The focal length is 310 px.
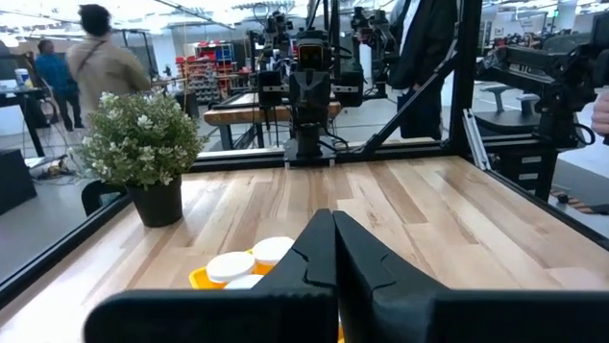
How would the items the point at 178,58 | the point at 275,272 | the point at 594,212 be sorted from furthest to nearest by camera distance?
the point at 178,58 → the point at 594,212 → the point at 275,272

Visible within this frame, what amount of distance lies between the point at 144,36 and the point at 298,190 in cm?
440.4

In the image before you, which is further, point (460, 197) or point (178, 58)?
point (178, 58)

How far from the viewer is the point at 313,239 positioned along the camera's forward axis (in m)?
0.080

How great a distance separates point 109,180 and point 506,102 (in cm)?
268.7

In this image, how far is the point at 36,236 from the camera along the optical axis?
2.211 m

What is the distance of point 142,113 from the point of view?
17.47 inches

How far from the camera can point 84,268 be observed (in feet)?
1.352

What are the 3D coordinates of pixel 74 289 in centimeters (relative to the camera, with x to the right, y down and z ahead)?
(-27.7, 14.2, 37.1)

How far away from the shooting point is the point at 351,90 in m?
0.563

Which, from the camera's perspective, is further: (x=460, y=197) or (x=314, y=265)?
(x=460, y=197)

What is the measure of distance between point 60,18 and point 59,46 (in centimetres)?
63.2

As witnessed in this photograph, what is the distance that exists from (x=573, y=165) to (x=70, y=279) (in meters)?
3.550

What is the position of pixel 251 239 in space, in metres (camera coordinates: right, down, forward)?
(-0.077, 0.099, 0.452)

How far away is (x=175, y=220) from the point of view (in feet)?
1.702

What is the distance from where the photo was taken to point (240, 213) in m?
0.535

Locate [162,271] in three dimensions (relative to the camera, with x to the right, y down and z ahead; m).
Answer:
(-0.180, 0.127, 0.394)

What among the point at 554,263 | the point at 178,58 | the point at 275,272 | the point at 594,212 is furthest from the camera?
the point at 178,58

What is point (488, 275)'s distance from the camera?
344 millimetres

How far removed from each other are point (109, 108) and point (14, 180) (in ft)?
10.715

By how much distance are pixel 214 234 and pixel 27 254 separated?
7.565 feet

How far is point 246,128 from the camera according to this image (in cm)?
203.5

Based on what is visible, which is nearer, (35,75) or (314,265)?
(314,265)
